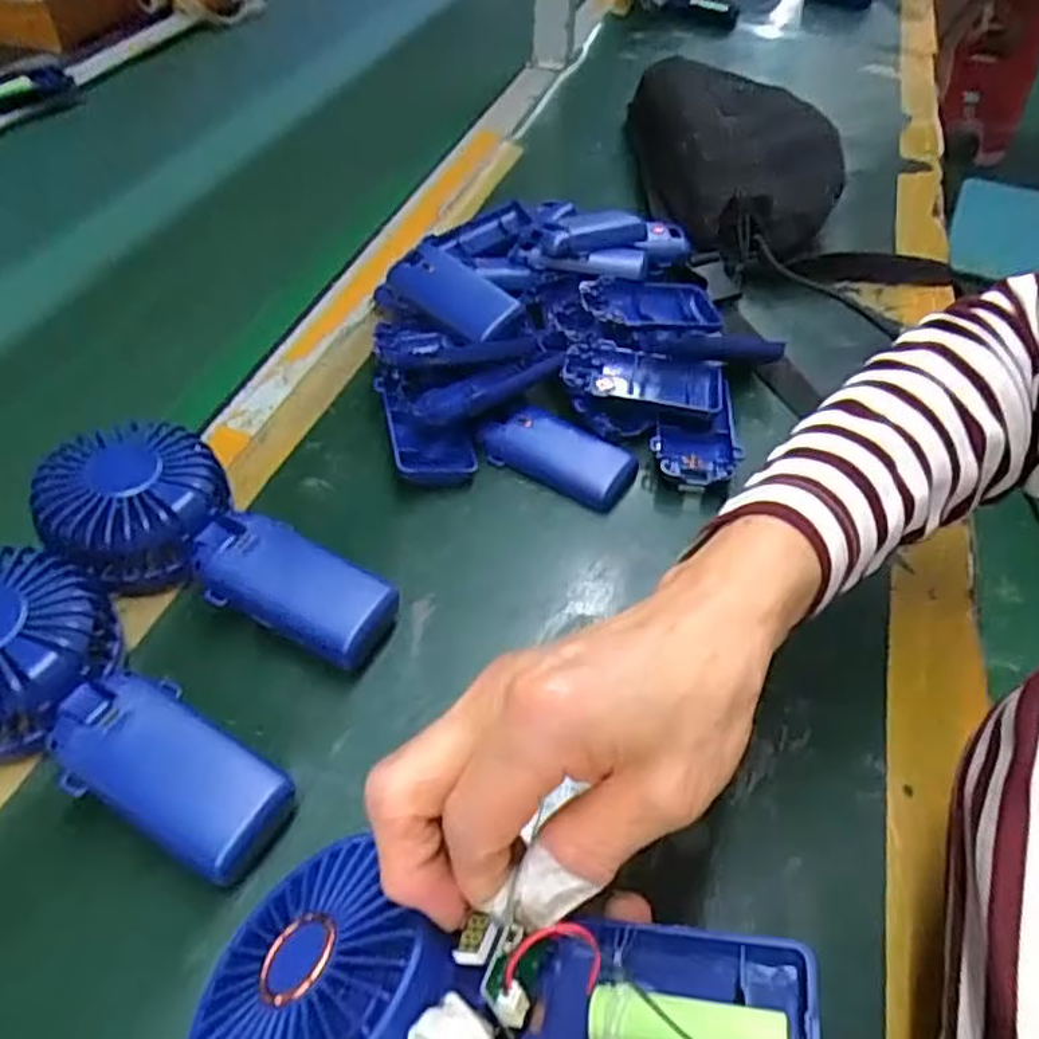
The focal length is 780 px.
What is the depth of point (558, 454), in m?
0.441
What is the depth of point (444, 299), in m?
0.485
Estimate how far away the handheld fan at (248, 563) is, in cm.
37.0
